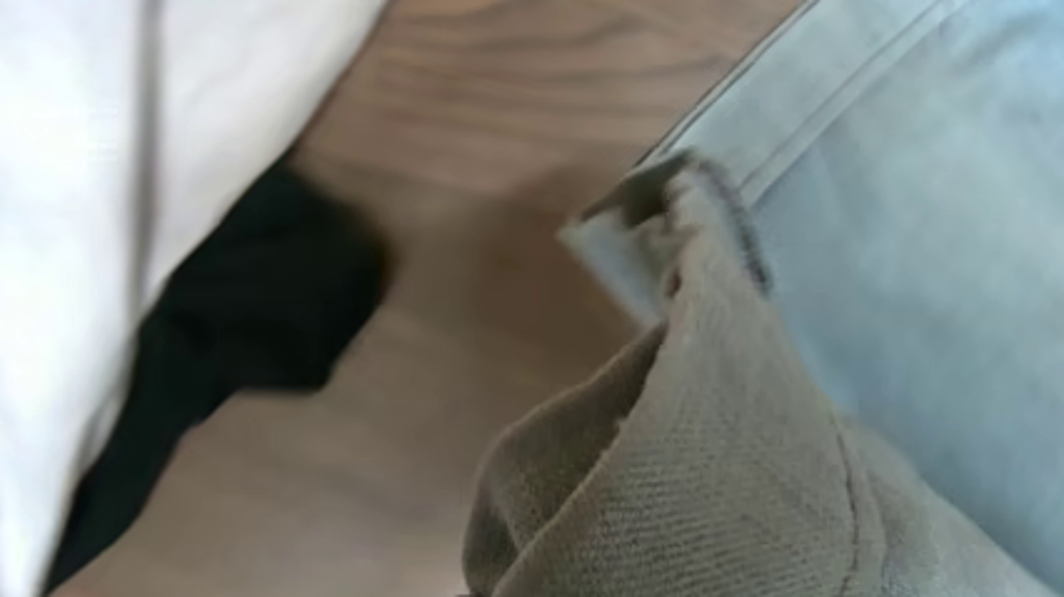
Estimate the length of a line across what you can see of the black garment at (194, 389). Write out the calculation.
Actual size: about 16.4 cm
Endpoints: (61, 541), (348, 215)
Size in pixels = sqrt((348 - 61)^2 + (541 - 215)^2) = 434 px
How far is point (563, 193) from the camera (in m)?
0.287
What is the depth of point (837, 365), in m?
0.291
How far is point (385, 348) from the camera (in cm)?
30.0
